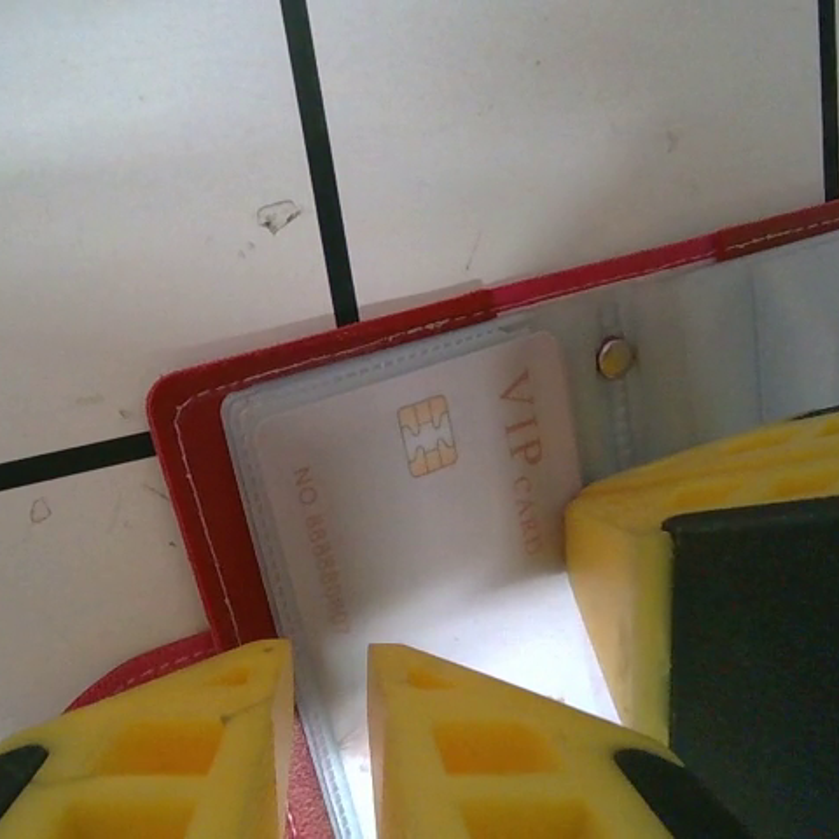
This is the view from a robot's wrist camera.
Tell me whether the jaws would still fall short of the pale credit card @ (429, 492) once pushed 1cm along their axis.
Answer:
yes
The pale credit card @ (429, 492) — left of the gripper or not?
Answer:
no
